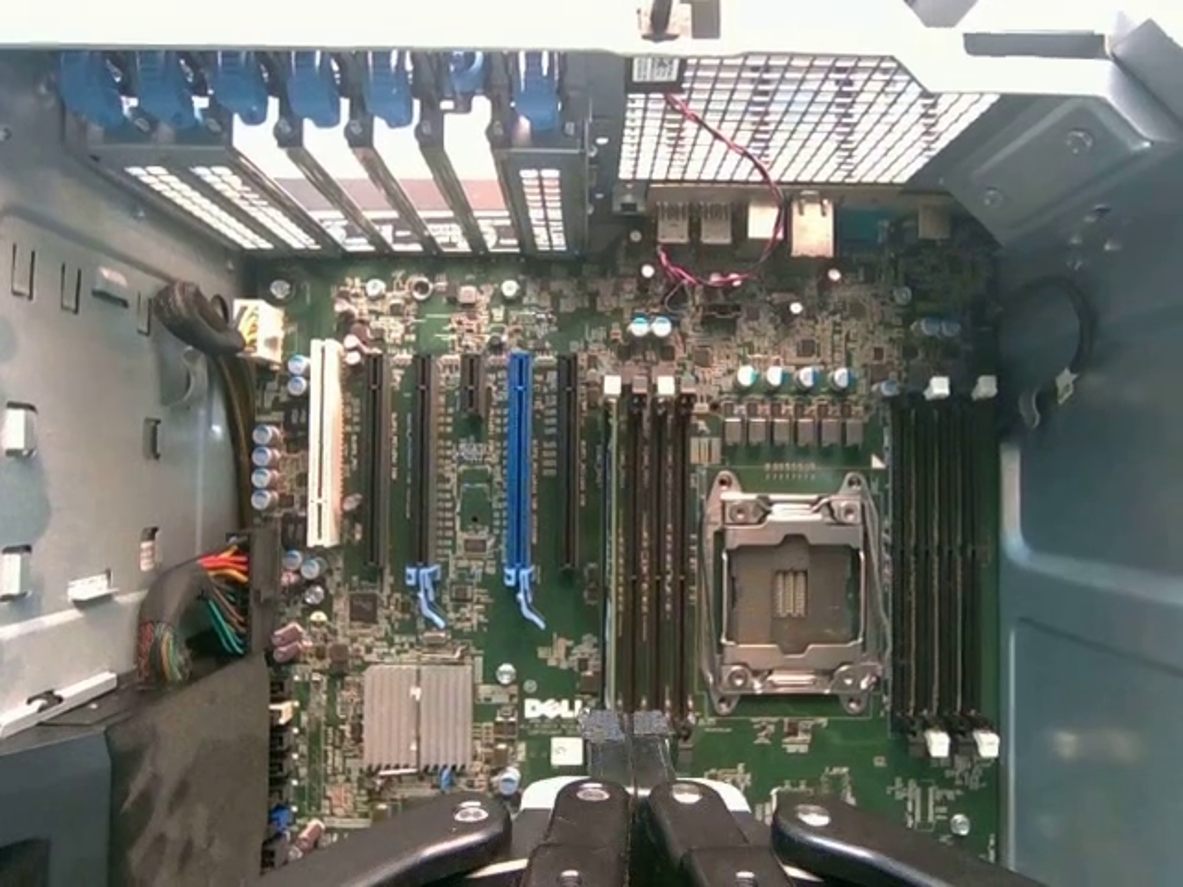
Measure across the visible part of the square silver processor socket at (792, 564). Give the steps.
True size: about 8.4 cm
Edge pixels: (792, 494), (792, 693)
Apparent size = 693 - 494 = 199 px
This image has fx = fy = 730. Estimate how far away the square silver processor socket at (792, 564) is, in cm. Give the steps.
Distance from the camera = focal length * true size / apparent size = 730 * 8.4 / 199 = 30.8 cm
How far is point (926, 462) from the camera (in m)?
0.313
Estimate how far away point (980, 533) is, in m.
0.313
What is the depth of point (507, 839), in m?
0.085
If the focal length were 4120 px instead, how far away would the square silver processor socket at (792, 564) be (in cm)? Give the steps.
Distance from the camera = focal length * true size / apparent size = 4120 * 8.4 / 199 = 173.9 cm
